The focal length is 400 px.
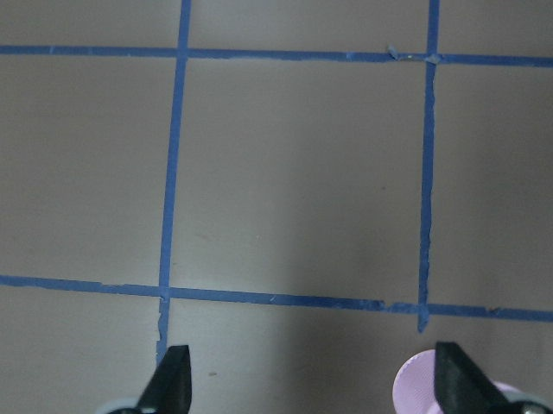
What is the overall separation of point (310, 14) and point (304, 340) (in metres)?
0.318

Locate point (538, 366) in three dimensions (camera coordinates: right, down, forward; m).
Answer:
(0.231, 0.141, 0.355)

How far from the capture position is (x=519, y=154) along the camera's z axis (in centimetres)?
37.0

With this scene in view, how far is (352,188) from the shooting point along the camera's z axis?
14.97 inches

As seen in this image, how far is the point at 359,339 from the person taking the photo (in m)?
0.369

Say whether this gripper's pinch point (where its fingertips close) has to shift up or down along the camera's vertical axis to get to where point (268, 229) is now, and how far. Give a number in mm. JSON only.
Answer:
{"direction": "up", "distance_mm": 37}

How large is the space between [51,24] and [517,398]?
0.578m

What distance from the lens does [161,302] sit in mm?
386

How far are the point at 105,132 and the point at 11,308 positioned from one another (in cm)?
19.9

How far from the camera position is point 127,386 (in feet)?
1.254

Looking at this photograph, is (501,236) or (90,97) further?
(90,97)

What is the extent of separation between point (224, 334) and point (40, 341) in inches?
7.23

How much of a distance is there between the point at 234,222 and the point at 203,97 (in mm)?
129

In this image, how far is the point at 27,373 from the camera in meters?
0.391

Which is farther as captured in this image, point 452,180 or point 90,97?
point 90,97

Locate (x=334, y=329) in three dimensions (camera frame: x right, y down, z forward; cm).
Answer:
(5.2, 11.3, 37.1)

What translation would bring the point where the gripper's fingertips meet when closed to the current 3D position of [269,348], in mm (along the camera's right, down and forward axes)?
(-21, 74, 214)

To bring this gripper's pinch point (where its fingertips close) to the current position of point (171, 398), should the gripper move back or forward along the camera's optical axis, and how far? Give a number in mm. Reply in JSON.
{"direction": "back", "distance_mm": 40}

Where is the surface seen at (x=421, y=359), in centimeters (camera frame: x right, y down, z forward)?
(12.6, 13.4, 35.6)

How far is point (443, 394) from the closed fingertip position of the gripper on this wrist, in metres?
0.050

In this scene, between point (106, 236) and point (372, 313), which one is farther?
point (106, 236)

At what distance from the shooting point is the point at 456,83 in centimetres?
38.1

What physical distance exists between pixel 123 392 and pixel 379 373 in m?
0.242

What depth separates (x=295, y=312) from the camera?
14.77 inches

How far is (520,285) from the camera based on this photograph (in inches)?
14.22
